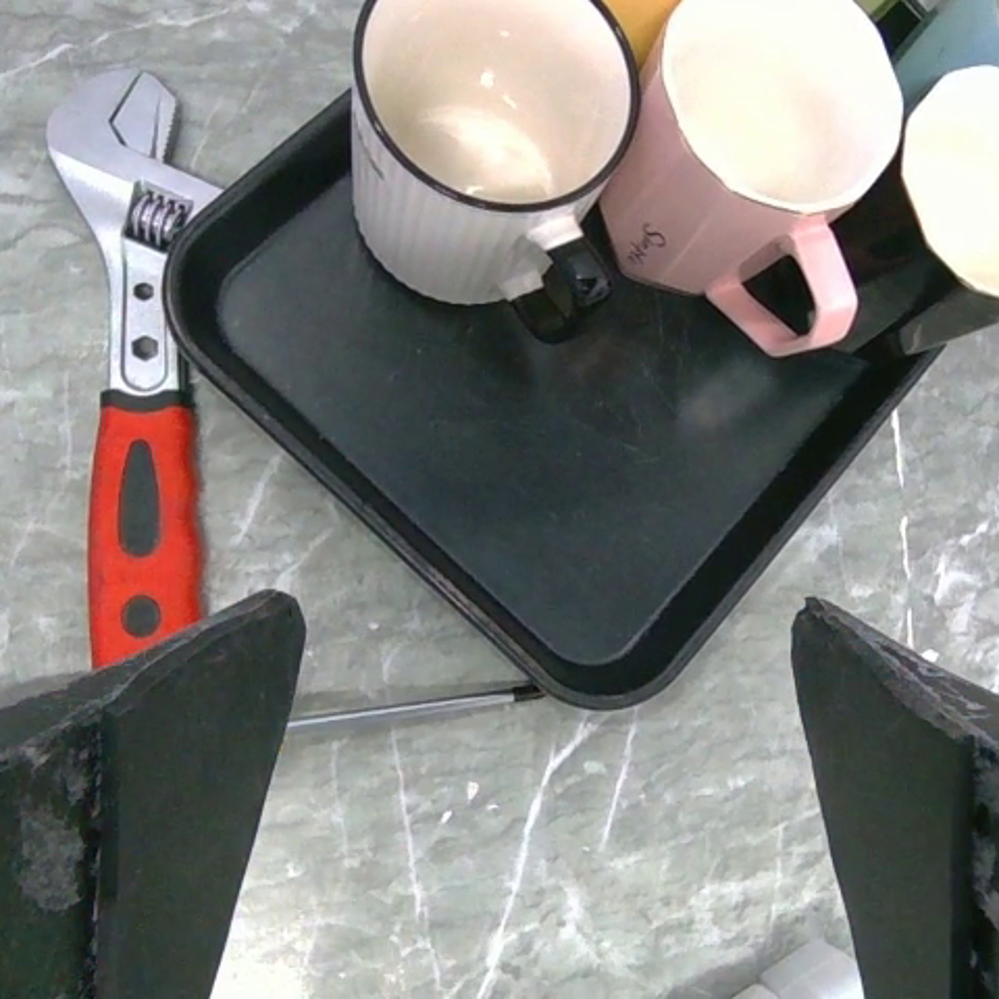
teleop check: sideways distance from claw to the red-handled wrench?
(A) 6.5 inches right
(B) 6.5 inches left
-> B
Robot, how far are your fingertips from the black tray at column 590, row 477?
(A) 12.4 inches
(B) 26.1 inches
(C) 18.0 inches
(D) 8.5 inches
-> D
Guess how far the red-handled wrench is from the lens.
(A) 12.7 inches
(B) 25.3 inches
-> A
